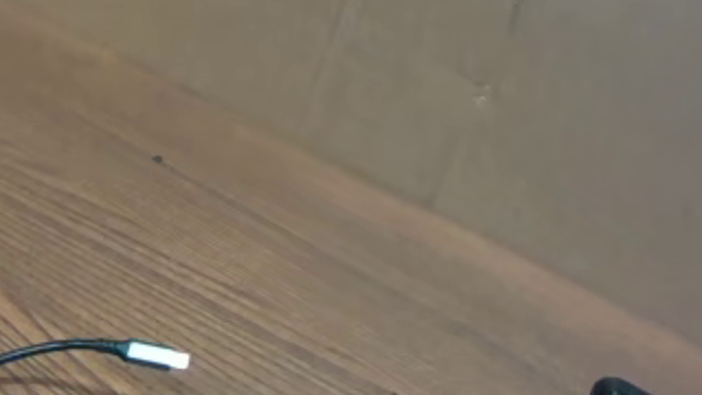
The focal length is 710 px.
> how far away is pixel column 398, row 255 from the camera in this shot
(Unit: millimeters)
566 millimeters
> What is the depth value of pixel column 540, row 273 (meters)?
0.626 meters
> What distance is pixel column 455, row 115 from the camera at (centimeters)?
63.9 centimeters
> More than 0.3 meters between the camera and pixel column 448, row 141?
yes
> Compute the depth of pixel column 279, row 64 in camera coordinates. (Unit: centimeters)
69.0 centimeters
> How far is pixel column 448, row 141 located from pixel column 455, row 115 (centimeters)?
2.4 centimeters
